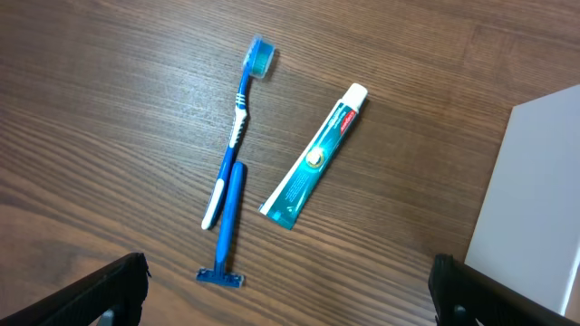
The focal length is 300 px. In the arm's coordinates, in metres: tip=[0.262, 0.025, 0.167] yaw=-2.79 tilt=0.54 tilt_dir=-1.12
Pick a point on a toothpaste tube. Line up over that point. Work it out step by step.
Toothpaste tube: pixel (285, 203)
Where the gripper would land: (300, 215)
Gap right in the image ≈ -0.014 m
Gap up in the image ≈ 0.011 m
Image right, in the arm's axes = (cos(yaw), sin(yaw)) = (cos(-2.79), sin(-2.79)) = (-0.939, -0.344)
Image up, in the arm's axes = (-sin(yaw), cos(yaw)) = (0.344, -0.939)
Move = gap right × image right + gap up × image up = -0.014 × (-0.939, -0.344) + 0.011 × (0.344, -0.939) = (0.017, -0.006) m
Target = tip + move = (0.262, 0.025) + (0.017, -0.006) = (0.279, 0.019) m
Distance to move = √(0.017² + (-0.006)²) = 0.018 m
Lined up already (within 0.02 m)? 0.018 < 0.02, so yes
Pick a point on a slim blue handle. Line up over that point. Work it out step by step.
Slim blue handle: pixel (238, 170)
Where the gripper would land: (300, 215)
Gap right in the image ≈ -0.057 m
Gap up in the image ≈ 0.040 m
Image right, in the arm's axes = (cos(yaw), sin(yaw)) = (cos(-2.79), sin(-2.79)) = (-0.939, -0.344)
Image up, in the arm's axes = (-sin(yaw), cos(yaw)) = (0.344, -0.939)
Move = gap right × image right + gap up × image up = -0.057 × (-0.939, -0.344) + 0.040 × (0.344, -0.939) = (0.067, -0.018) m
Target = tip + move = (0.262, 0.025) + (0.067, -0.018) = (0.329, 0.007) m
Distance to move = √(0.067² + (-0.018)²) = 0.069 m
Lined up already (within 0.02 m)? 0.069 ≥ 0.02, so no
